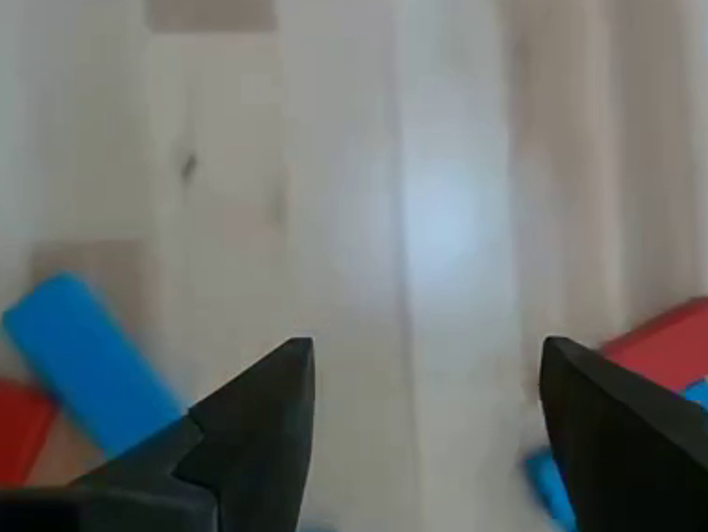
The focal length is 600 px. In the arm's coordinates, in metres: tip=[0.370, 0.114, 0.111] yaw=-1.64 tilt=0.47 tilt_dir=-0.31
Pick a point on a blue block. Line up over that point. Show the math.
Blue block: at (86, 360)
Going straight down, the gripper lands at: (360, 342)
Offset right in the image ≈ -0.091 m
Offset up in the image ≈ -0.005 m
Image right, in the arm's axes = (cos(yaw), sin(yaw)) = (cos(-1.64), sin(-1.64)) = (-0.069, -0.998)
Image up, in the arm's axes = (-sin(yaw), cos(yaw)) = (0.998, -0.069)
Move = offset right × image right + offset up × image up = -0.091 × (-0.069, -0.998) + (-0.005) × (0.998, -0.069) = (0.001, 0.091) m
Goal = tip + move = (0.370, 0.114) + (0.001, 0.091) = (0.371, 0.205) m
Length of the move = √(0.001² + 0.091²) = 0.091 m
Lined up before the move (within 0.02 m)? 0.091 ≥ 0.02, so no
